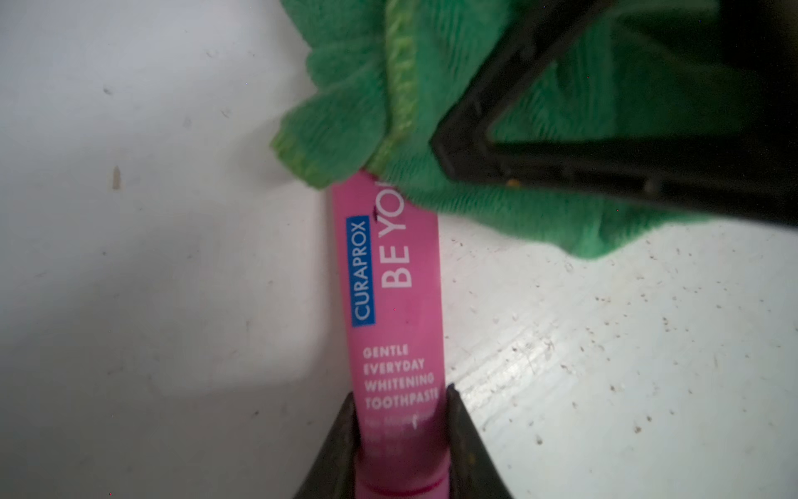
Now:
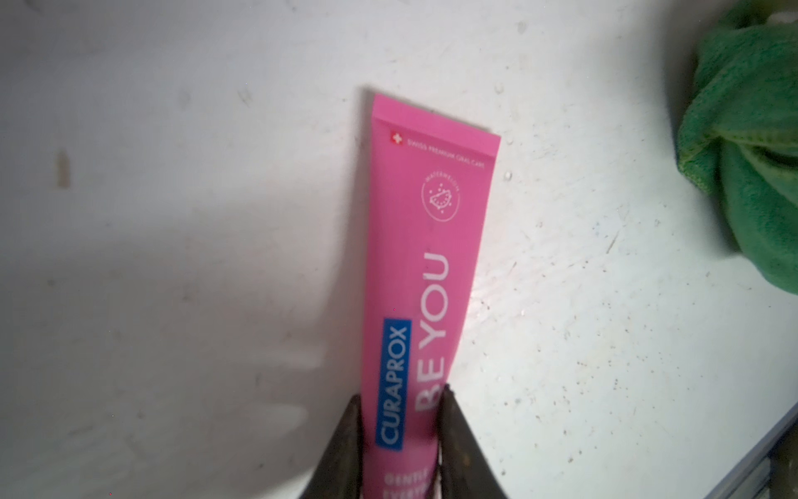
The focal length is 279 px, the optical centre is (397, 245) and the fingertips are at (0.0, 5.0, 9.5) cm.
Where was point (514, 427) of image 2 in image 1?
[535, 380]
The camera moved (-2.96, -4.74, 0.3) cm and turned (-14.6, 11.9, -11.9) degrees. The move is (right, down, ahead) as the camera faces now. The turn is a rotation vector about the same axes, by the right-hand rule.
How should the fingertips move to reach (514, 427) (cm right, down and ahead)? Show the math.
Same point in image 1: (535, 380)
Lens distortion: small
Corrected for the turn = (535, 380) rotated by (14.6, -11.9, 11.9) degrees = (442, 311)
Parallax in y = 311 - 427 = -116 px
Pixels from centre = 311 - 245 = 66 px
Depth = (focal length * move down - pixels from centre * move ahead) / parallax = (279 * (-4.74) - 66 * 0.3) / (-116) = (-1322.46 - 19.8) / (-116) = -1342.26 / (-116) = 11.6 cm
Right of the camera: about 4.9 cm
Down from the camera: about 7.1 cm
From the fingertips = (right, down, depth) - fingertips = (4.9, 7.1, 11.6) - (0.0, 5.0, 9.5) = (4.9, 2.1, 2.1) cm
Between the fingers? no
